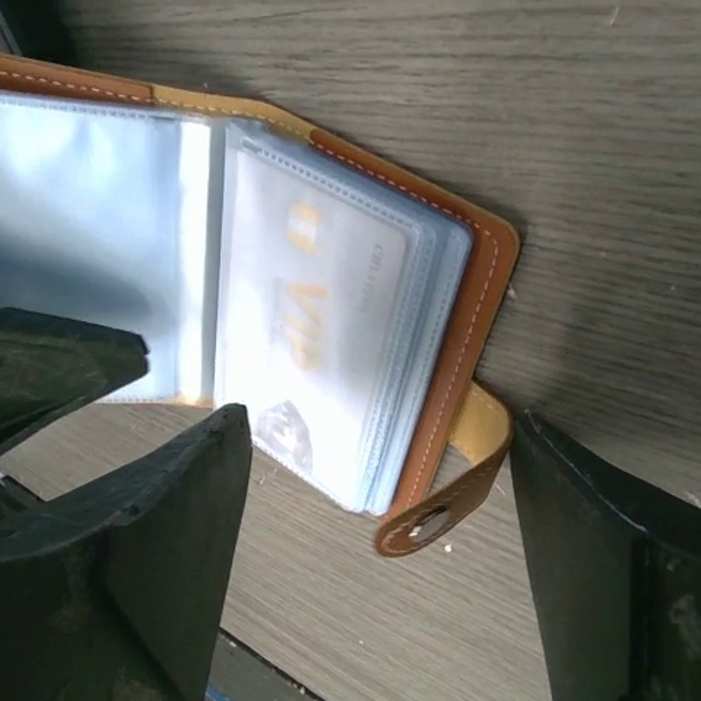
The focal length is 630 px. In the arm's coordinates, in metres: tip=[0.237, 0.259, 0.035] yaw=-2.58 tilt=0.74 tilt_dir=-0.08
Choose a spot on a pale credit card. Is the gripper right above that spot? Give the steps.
Pale credit card: at (317, 335)
Where the gripper would land: (406, 403)
Gap right in the image: about -0.025 m
Gap up in the image: about 0.012 m
Image right, in the arm's axes = (cos(yaw), sin(yaw)) = (cos(-2.58), sin(-2.58)) = (-0.846, -0.533)
Image up, in the arm's axes = (-sin(yaw), cos(yaw)) = (0.533, -0.846)
Move = gap right * image right + gap up * image up = -0.025 * (-0.846, -0.533) + 0.012 * (0.533, -0.846) = (0.028, 0.003) m
Target = tip + move = (0.237, 0.259) + (0.028, 0.003) = (0.265, 0.262) m
Length of the move = sqrt(0.028^2 + 0.003^2) = 0.028 m
Lined up (within 0.02 m)? 0.028 >= 0.02, so no
